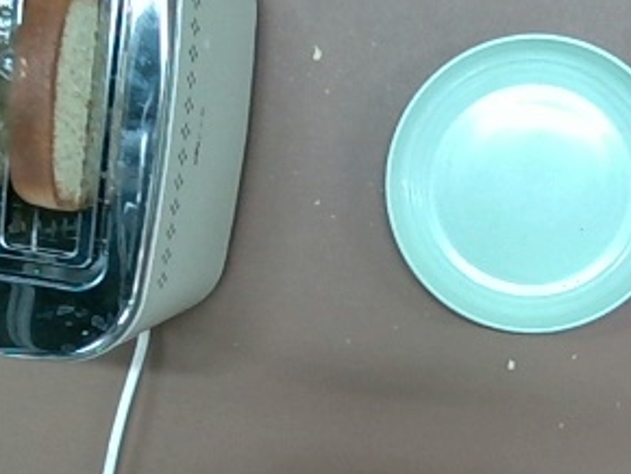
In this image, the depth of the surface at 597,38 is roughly 562 millimeters.
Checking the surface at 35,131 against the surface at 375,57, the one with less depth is the surface at 35,131.
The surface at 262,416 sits 618 millimeters from the camera.
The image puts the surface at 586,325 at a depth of 577 millimeters.
